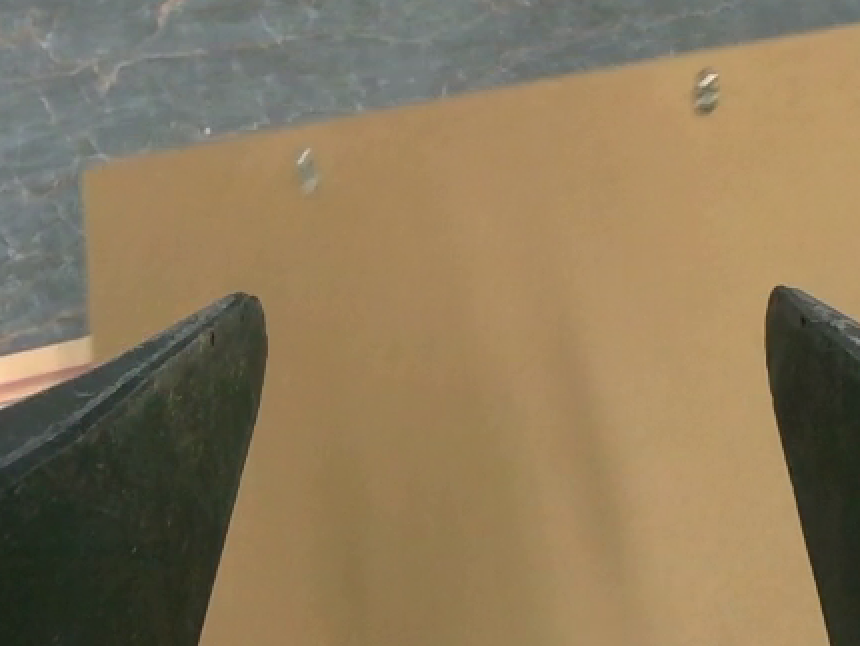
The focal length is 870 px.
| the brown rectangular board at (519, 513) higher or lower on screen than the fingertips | lower |
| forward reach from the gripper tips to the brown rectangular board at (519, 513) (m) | 0.051 |
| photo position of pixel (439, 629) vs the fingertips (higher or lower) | lower |
